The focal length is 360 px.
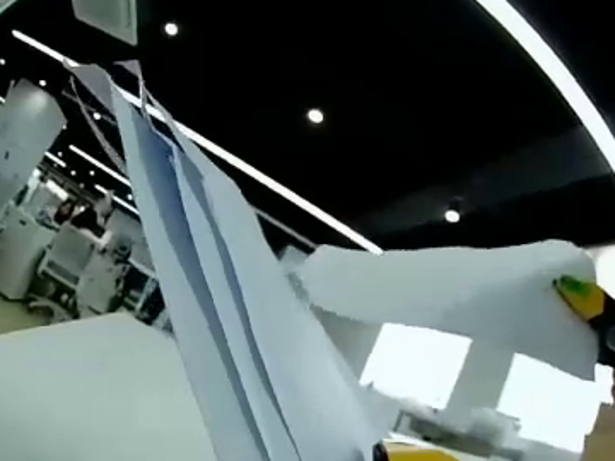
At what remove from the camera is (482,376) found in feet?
9.48

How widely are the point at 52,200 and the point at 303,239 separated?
4.37m

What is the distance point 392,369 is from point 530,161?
9.736ft

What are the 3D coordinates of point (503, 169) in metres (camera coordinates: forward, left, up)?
(2.781, -1.678, 0.572)

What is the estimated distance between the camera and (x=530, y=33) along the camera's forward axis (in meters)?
1.30

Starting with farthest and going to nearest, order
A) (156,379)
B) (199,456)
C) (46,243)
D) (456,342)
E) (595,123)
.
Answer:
(456,342) → (46,243) → (595,123) → (156,379) → (199,456)

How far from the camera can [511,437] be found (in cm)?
202.5

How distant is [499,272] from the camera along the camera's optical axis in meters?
0.25

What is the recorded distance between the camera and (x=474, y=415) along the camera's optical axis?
2270 millimetres

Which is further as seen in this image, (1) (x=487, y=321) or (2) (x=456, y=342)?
(2) (x=456, y=342)

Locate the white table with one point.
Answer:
(33, 443)

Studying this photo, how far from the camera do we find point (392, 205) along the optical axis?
411.0 cm

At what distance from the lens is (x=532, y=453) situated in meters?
1.95

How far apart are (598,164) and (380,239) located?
3.18 meters

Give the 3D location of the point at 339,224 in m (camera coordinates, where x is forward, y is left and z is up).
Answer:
(4.557, -0.400, 0.077)

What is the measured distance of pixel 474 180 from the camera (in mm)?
3083

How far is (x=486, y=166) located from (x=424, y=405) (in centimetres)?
238.8

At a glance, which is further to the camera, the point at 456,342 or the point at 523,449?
the point at 456,342
